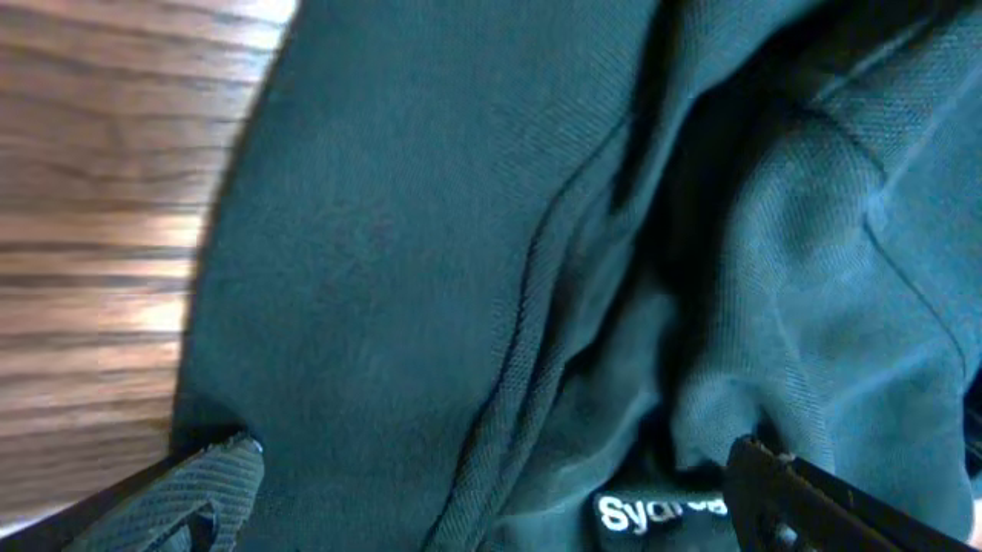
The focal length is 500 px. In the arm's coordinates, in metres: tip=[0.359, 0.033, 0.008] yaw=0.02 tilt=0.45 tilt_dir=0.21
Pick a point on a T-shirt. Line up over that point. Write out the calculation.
T-shirt: pixel (594, 244)
Spot straight below the gripper: (457, 408)
Error right in the picture ~ 0.030 m
Error up in the picture ~ 0.034 m
Picture right, in the arm's axes = (cos(yaw), sin(yaw)) = (cos(0.02), sin(0.02)) = (1.000, 0.020)
Picture up, in the arm's axes = (-sin(yaw), cos(yaw)) = (-0.020, 1.000)
Move = error right * picture right + error up * picture up = 0.030 * (1.000, 0.020) + 0.034 * (-0.020, 1.000) = (0.029, 0.035) m
Target = tip + move = (0.359, 0.033) + (0.029, 0.035) = (0.388, 0.068) m
Length of the move = sqrt(0.029**2 + 0.035**2) = 0.045 m
Lined up before moving (within 0.02 m)? 0.045 >= 0.02, so no
